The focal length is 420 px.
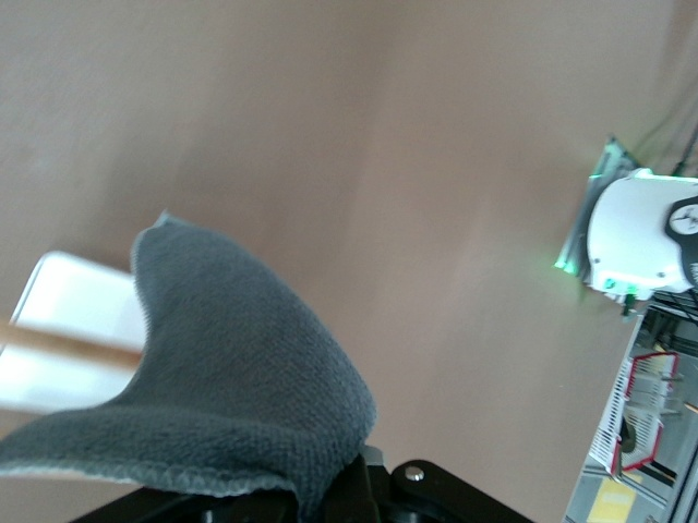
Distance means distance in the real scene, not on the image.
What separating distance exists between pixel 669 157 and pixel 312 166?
23.64 inches

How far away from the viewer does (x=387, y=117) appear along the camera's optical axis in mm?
394

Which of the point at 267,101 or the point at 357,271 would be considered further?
the point at 357,271

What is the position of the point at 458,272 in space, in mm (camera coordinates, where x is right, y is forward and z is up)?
(119, 472, -7)

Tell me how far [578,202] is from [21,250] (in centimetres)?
59.4

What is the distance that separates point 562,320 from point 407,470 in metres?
0.550

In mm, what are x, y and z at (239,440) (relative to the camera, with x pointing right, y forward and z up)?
(-28, 103, -43)

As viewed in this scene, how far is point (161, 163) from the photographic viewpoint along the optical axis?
0.309m

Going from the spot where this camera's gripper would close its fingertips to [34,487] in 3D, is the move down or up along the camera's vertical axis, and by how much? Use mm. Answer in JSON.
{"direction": "down", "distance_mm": 97}

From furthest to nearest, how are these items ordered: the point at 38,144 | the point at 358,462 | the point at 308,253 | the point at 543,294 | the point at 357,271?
the point at 543,294 → the point at 357,271 → the point at 308,253 → the point at 38,144 → the point at 358,462

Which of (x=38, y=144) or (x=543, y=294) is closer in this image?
(x=38, y=144)

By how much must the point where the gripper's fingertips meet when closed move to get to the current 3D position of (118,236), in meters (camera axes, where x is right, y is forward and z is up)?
(-0.159, 0.139, 0.083)

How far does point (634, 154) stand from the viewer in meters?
0.601

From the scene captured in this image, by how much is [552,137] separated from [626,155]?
6.56 inches

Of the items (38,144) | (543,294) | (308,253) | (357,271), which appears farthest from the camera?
(543,294)

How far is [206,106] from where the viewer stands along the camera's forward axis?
1.040 ft

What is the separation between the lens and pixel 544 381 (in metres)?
0.589

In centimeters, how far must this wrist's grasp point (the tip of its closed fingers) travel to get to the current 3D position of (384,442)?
32.8

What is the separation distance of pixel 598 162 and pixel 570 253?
4.98 inches

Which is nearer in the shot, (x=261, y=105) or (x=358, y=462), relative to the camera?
(x=358, y=462)

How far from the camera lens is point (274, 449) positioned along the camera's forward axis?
4.05 inches

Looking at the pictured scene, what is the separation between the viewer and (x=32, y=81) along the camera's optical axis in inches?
10.43

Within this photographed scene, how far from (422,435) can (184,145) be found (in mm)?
394

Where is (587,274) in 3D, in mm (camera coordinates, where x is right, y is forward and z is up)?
(333, 595, -11)

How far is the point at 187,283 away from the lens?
0.175 metres

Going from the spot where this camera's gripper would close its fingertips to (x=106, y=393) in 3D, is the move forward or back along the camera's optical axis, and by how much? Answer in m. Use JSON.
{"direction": "forward", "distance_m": 0.149}

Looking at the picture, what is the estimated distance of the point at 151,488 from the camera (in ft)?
0.328
